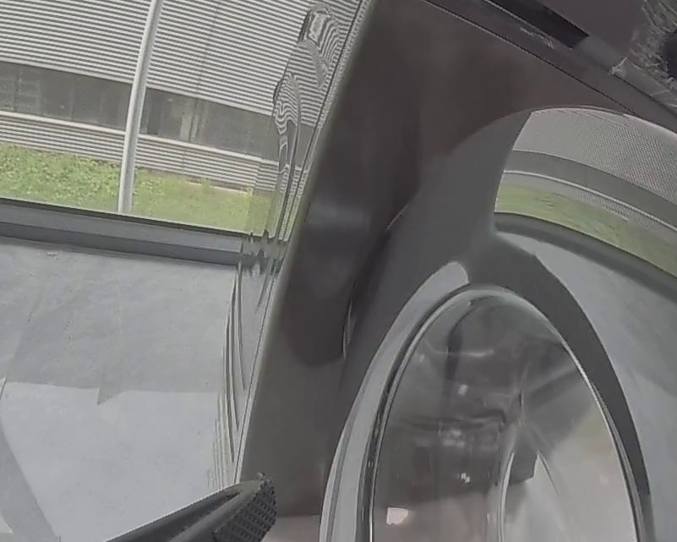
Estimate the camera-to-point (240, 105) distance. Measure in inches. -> 40.5
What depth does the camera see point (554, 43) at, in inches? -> 11.6
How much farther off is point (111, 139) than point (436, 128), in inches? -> 26.8
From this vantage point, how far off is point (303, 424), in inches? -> 20.3
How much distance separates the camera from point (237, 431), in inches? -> 22.8
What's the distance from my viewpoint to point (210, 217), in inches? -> 46.7
